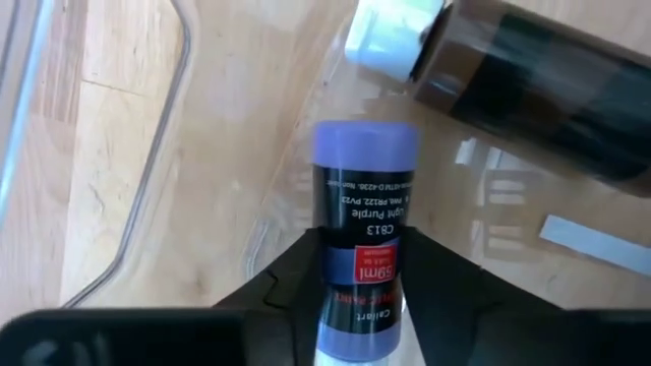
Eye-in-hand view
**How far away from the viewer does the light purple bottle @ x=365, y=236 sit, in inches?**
It's 3.5 in away.

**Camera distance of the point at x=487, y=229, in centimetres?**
Close to 10.8 cm.

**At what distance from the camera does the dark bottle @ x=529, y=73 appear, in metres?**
0.081 m from the camera.

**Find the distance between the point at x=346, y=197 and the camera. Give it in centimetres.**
8.9 cm from the camera.

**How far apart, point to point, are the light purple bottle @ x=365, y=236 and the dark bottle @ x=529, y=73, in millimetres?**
About 58 mm apart.

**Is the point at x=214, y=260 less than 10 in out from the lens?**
Yes

